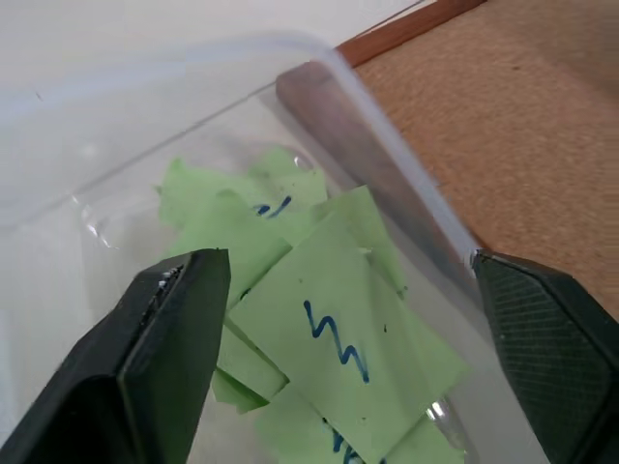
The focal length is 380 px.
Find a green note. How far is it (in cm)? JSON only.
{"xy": [411, 367], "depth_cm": 13.8}
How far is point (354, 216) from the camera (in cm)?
16.0
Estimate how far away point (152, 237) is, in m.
0.18
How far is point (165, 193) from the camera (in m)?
0.18
